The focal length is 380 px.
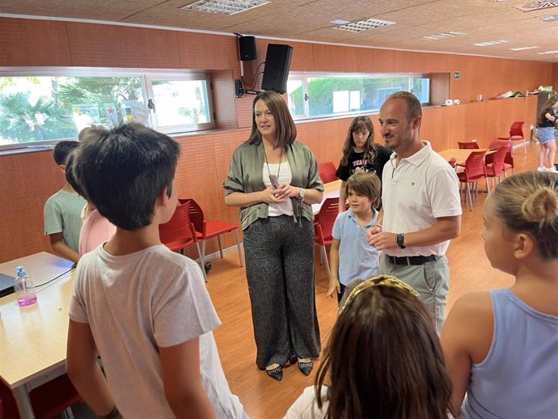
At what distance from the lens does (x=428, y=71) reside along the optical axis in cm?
876

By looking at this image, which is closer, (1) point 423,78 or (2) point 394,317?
(2) point 394,317

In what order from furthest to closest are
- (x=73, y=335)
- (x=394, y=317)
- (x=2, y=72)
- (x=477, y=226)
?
(x=477, y=226) > (x=2, y=72) > (x=73, y=335) > (x=394, y=317)

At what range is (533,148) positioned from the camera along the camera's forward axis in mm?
12117

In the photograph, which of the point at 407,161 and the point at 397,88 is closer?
the point at 407,161

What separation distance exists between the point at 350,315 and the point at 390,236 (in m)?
1.03

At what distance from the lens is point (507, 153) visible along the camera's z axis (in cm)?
689

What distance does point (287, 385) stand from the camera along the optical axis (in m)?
2.42

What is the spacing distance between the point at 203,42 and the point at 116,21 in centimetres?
105

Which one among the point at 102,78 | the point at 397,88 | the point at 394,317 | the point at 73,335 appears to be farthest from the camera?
the point at 397,88

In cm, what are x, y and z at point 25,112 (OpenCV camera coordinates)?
(-236, -91, 357)

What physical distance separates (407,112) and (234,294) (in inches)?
106

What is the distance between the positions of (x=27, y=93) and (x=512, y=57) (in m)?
12.9

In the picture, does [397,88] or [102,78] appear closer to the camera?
[102,78]

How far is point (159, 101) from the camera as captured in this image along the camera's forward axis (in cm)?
455

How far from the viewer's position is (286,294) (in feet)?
8.03

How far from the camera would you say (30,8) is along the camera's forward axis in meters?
3.09

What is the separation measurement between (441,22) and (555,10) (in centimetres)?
147

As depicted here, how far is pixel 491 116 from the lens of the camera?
1085 cm

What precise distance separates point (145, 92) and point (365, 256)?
130 inches

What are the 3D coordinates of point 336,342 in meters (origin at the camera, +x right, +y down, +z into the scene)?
(0.11, 0.26, 0.74)

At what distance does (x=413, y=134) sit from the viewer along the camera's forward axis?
1.73m

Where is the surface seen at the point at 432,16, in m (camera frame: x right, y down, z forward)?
(1.93, -2.43, 4.82)
